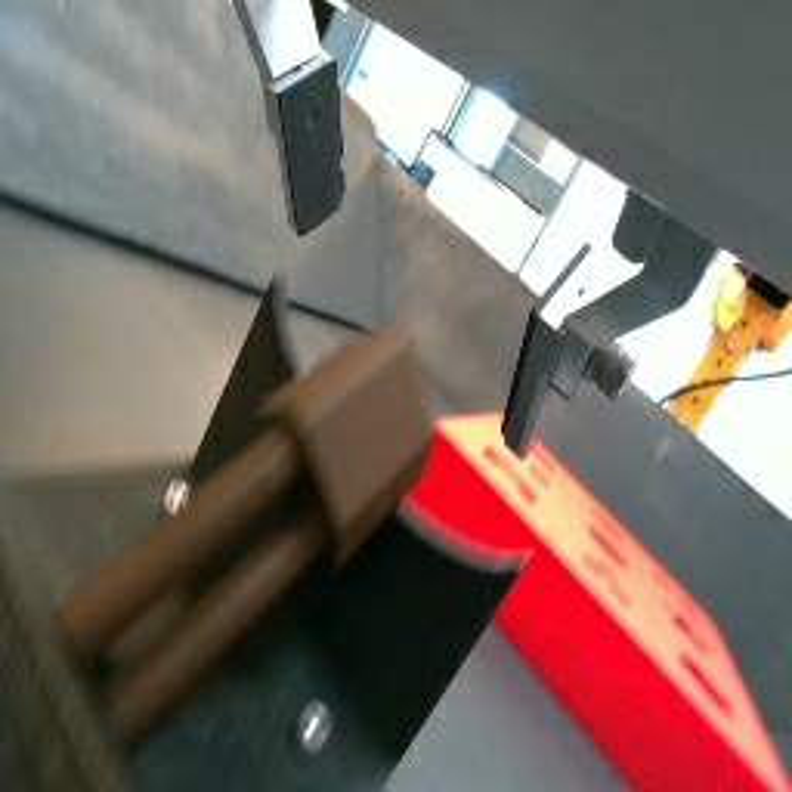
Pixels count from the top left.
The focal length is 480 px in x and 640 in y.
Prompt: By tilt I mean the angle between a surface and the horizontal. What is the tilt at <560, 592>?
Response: 88°

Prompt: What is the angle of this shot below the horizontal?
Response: 11°

